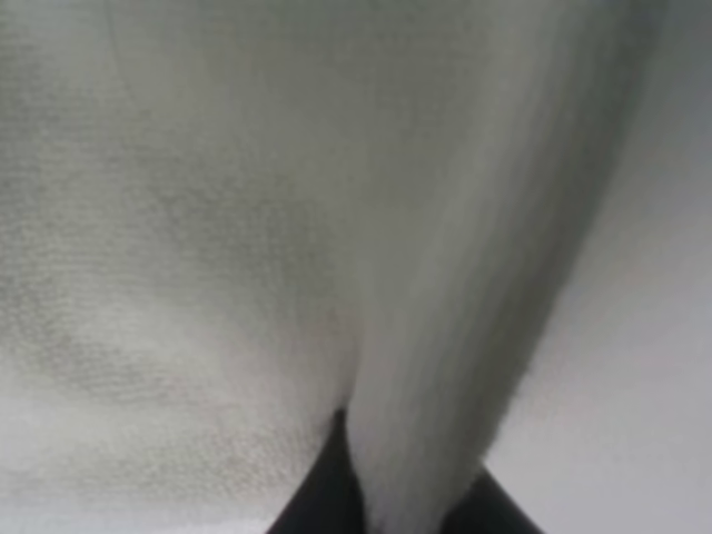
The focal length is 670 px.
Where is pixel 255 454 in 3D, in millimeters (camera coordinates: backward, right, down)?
(-116, -18, 31)

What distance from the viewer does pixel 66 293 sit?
0.101 metres

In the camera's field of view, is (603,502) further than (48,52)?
Yes

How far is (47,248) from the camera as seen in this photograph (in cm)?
9.8

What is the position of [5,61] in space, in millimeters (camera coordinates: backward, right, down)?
(-86, -45, -27)

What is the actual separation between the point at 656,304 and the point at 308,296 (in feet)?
0.175

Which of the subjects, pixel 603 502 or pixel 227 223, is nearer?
pixel 227 223

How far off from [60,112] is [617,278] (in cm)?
8.3

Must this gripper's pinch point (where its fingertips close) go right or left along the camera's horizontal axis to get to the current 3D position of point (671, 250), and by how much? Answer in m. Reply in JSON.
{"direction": "right", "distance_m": 0.042}

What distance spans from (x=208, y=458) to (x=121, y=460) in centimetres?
1.4

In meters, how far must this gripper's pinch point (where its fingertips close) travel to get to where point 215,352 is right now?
0.036

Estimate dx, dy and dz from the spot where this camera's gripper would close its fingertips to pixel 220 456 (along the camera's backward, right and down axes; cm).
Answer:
(0.8, -2.7, 0.1)

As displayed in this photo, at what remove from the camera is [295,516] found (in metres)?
0.085

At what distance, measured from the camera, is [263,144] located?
0.306 feet

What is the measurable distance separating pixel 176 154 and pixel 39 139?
0.059 ft

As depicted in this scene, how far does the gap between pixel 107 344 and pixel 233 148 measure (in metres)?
0.037

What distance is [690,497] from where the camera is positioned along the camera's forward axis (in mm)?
119

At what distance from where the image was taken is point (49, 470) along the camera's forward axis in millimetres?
115

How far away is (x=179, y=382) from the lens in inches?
4.28

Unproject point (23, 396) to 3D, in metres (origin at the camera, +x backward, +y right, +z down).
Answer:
(-0.107, -0.053, 0.020)

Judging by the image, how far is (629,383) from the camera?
0.110 m

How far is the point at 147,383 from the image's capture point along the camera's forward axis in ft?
0.355
